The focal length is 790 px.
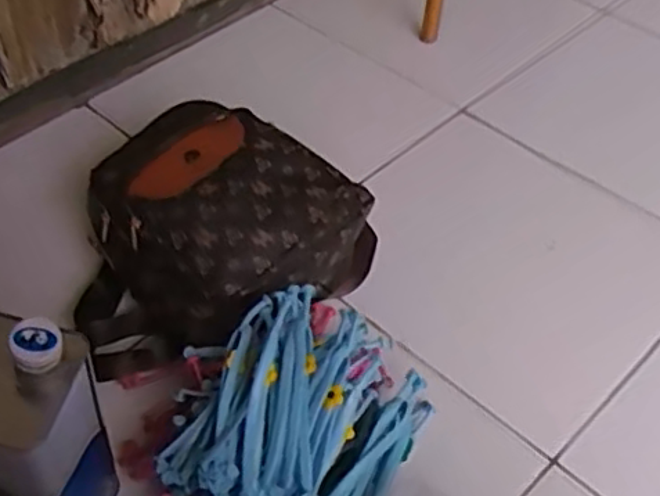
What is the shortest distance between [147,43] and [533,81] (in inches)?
22.39

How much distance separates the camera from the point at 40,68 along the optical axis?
102.9cm

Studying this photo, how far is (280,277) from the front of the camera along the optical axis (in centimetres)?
80.8

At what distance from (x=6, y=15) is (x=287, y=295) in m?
0.542

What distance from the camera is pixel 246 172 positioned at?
0.827 metres

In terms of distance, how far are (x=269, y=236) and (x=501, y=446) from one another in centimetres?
31.8

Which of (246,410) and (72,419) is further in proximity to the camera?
(246,410)

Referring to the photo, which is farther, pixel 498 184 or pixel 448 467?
pixel 498 184

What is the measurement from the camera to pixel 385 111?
1168mm

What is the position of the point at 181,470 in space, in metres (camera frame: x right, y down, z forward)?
(-0.132, 0.199, 0.695)

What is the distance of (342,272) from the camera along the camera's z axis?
35.60 inches

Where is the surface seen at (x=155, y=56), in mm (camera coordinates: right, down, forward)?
(-256, -282, 1137)

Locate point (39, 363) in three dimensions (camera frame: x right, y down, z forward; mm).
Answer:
(-208, 83, 543)

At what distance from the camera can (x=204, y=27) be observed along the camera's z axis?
1218mm

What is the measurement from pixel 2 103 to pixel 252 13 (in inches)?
17.61

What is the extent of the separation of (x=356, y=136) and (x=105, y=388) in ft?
1.688

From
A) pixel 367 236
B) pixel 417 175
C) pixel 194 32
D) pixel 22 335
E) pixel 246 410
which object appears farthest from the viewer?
pixel 194 32

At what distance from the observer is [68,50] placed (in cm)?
104.7

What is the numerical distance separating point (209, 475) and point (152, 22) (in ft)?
2.381

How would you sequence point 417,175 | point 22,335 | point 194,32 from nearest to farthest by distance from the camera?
point 22,335 → point 417,175 → point 194,32

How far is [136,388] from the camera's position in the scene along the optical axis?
2.665ft

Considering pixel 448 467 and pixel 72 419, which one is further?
pixel 448 467

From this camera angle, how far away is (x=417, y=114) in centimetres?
116.3
